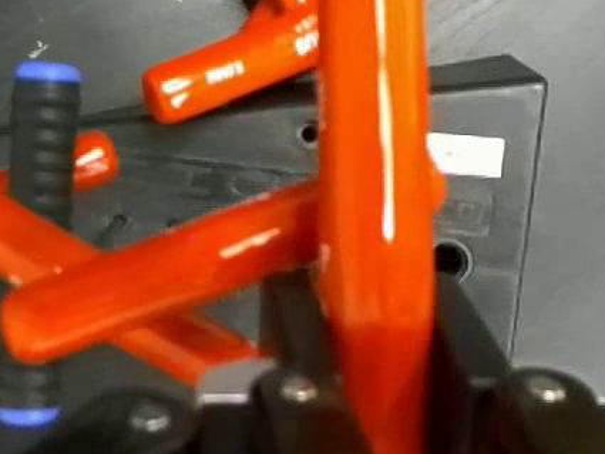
Let me know whether the black stand located at (487,106) is farther from the camera than 85 cm. Yes or no? no
Let me know whether the point at (76,36) is farther from the camera than 20 cm. Yes or no? yes
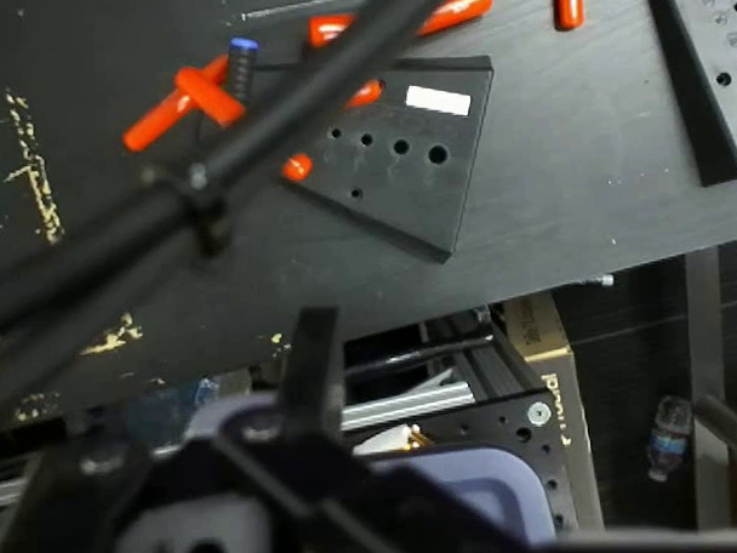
Let me know whether the point at (643,294) is farther from the camera than 110 cm. Yes or no? yes
Let me know whether the point at (664,47) is farther from the camera than 100 cm. Yes or no? no
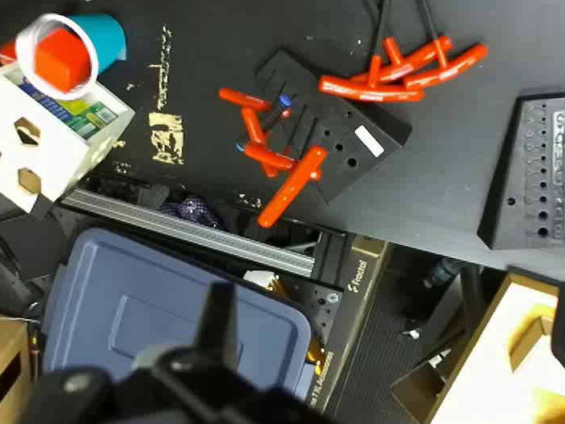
Let me know whether the black wedge holder located at (538,175) is farther from the camera than 50 cm. Yes or no? yes
Let me know whether the red block located at (61,58) is farther from the camera than 30 cm. Yes or no? yes
